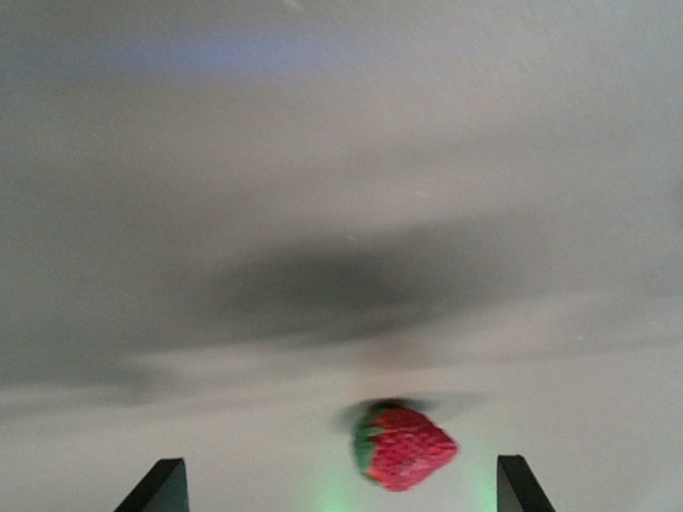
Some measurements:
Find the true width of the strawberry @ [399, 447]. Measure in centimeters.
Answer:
About 3.2 cm.
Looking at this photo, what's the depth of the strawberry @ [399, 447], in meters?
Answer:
About 0.196 m.
